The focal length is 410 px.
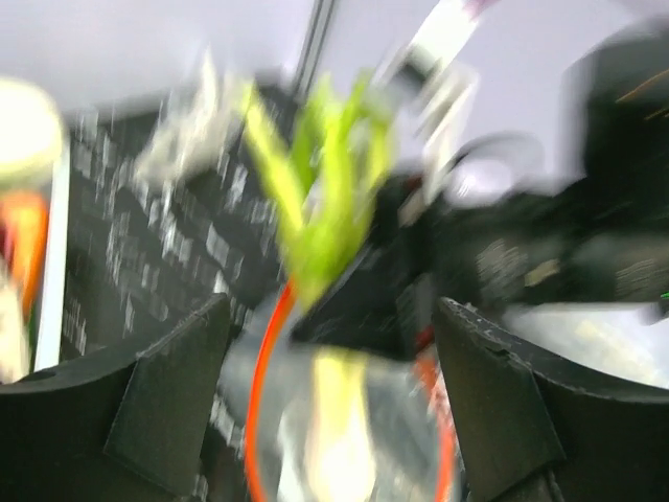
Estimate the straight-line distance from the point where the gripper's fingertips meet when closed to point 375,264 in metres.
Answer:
0.068

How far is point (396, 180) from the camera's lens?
0.202 m

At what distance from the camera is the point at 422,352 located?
0.217m

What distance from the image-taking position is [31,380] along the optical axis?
7.1 centimetres

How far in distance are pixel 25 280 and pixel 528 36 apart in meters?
0.650

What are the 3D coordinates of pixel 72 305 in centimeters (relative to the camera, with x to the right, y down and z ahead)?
(-28.1, 5.5, 43.1)

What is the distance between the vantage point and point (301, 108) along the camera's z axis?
79.0 centimetres

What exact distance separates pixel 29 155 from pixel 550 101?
621 mm

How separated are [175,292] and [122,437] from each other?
0.427 meters

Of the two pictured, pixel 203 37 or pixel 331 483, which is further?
pixel 203 37

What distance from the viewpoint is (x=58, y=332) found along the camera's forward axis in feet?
1.033

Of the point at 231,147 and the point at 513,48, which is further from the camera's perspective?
the point at 231,147

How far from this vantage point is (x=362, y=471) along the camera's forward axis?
28.1 cm

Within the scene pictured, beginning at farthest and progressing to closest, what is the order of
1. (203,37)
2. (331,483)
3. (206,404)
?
(203,37) > (331,483) > (206,404)

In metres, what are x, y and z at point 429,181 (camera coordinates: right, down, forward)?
(0.045, -0.035, 0.197)

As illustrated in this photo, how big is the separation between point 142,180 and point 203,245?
0.438ft

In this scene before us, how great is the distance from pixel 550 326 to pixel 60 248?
0.563 meters

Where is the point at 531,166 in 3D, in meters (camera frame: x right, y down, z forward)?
(0.297, -0.134, 0.616)

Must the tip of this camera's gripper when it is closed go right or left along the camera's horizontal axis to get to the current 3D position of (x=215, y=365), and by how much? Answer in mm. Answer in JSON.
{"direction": "left", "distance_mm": 37}

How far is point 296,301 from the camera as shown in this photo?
0.880ft

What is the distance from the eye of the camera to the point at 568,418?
0.063 m

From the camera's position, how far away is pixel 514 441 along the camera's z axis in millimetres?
82

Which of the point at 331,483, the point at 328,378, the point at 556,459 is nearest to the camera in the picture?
the point at 556,459

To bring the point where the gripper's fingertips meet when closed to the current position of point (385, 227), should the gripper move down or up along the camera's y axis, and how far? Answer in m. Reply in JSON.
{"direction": "up", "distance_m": 0.033}

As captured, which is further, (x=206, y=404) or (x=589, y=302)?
(x=589, y=302)

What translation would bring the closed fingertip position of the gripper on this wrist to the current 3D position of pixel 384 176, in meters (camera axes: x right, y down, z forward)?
(0.027, -0.060, 0.064)

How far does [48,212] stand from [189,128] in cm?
25.2
